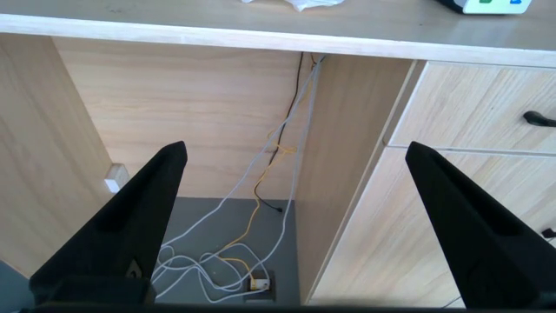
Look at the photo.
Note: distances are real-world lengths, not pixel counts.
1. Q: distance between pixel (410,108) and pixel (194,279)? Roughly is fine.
approx. 98 cm
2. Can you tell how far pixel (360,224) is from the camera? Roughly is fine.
approx. 55 cm
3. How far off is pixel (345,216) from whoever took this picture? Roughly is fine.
approx. 56 cm
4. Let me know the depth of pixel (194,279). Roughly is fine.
approx. 106 cm
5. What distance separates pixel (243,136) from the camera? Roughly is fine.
approx. 102 cm
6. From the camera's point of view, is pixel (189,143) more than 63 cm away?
yes
